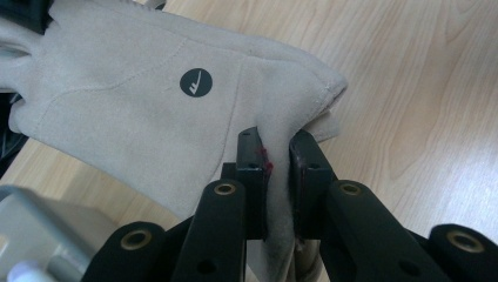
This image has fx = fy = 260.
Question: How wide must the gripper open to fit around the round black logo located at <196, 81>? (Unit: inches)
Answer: I'd say 0.6 in.

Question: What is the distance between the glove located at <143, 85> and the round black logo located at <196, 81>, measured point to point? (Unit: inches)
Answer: Roughly 1.4 in in a straight line.

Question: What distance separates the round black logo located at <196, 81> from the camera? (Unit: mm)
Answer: I'd estimate 138 mm.

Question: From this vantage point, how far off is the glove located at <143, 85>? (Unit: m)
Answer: Approximately 0.148 m.

